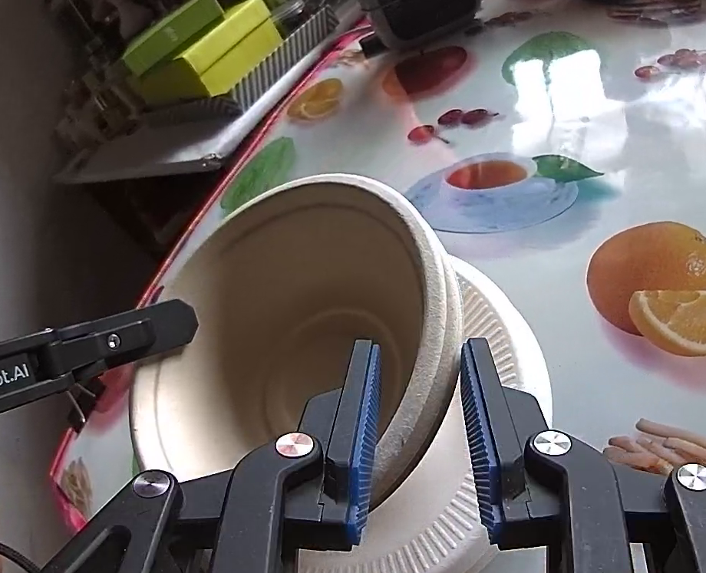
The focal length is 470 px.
depth from camera for point (459,6)
In centimetres, please. 39.7 centimeters
Tell me: point (239,429) or point (194,488), which is nearer the camera? point (194,488)
hey which is further back, point (416,169) or point (320,161) point (320,161)
Which of the two, point (680,409) or point (209,393), is further from the camera? point (209,393)
Checking: how far is point (459,6) from point (680,409)? In centimetres, please. 41.2 centimeters
